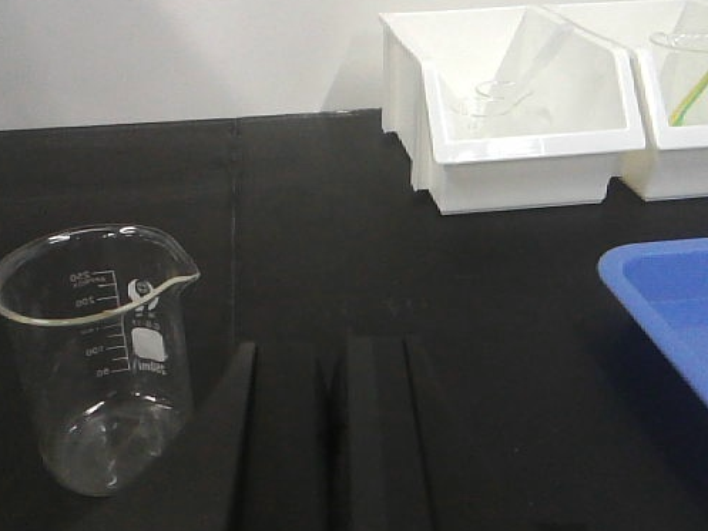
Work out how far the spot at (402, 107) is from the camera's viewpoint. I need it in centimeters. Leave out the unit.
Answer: 64.5
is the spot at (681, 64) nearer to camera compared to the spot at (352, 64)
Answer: yep
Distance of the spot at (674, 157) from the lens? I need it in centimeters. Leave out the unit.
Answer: 52.9
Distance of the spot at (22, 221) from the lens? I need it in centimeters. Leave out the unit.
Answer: 53.3
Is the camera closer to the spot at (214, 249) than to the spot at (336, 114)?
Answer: yep
